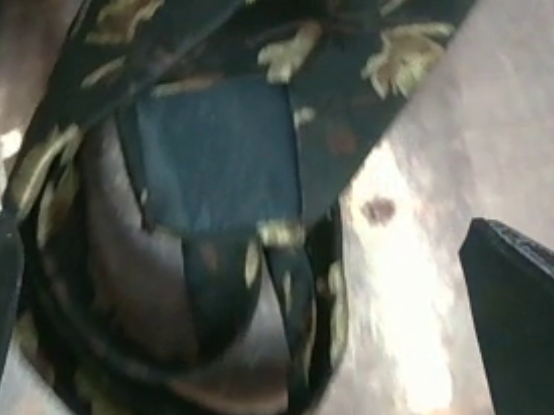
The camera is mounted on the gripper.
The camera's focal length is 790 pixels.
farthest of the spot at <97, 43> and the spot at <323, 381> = spot at <323, 381>
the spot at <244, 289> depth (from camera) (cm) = 28.3
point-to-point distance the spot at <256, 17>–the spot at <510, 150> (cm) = 10.4
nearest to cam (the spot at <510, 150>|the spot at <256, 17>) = spot at <256, 17>
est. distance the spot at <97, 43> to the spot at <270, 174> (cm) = 7.0
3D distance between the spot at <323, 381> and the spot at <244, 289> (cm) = 4.1
